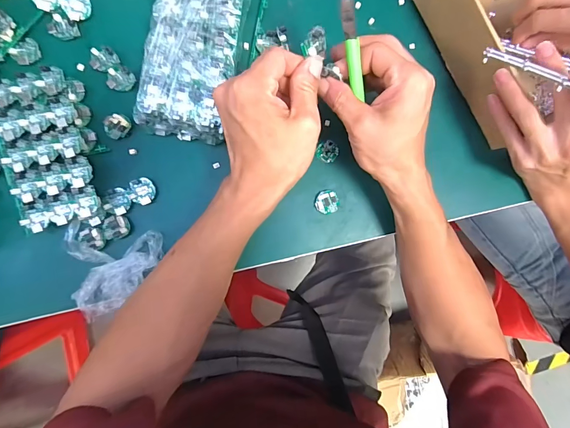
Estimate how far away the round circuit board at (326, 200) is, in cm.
34.4
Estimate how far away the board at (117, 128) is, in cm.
31.5
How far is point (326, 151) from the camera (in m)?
0.349
